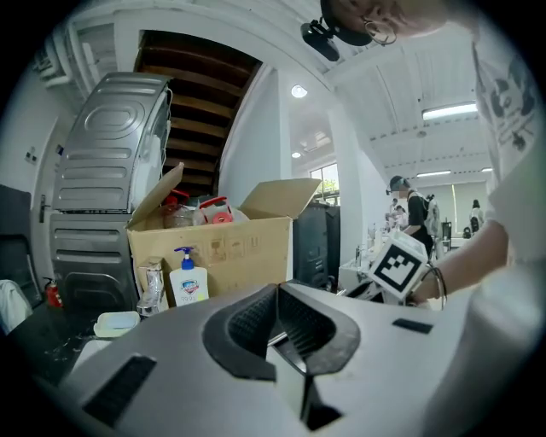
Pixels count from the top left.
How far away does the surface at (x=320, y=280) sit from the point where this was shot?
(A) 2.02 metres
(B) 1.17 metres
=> (B) 1.17 metres
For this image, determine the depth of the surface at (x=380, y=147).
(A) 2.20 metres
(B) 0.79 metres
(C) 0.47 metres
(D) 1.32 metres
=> (A) 2.20 metres
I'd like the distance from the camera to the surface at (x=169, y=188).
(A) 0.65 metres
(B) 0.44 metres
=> (B) 0.44 metres
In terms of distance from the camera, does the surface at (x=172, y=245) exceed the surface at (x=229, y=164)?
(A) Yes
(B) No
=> (B) No
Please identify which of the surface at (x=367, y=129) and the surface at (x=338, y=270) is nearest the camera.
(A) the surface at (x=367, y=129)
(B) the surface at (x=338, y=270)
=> (B) the surface at (x=338, y=270)
